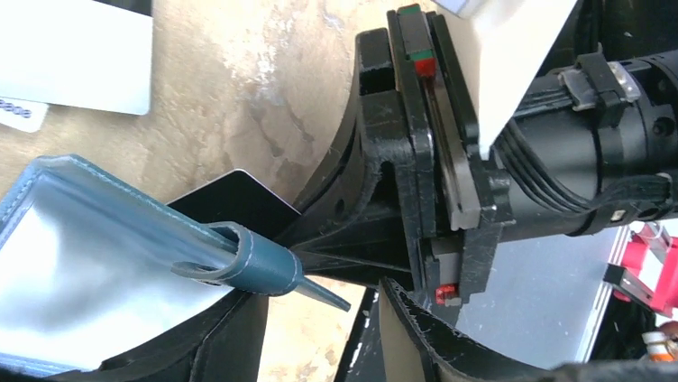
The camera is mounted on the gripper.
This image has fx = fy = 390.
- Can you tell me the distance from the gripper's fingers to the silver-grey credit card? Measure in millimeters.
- It measures 118 mm.
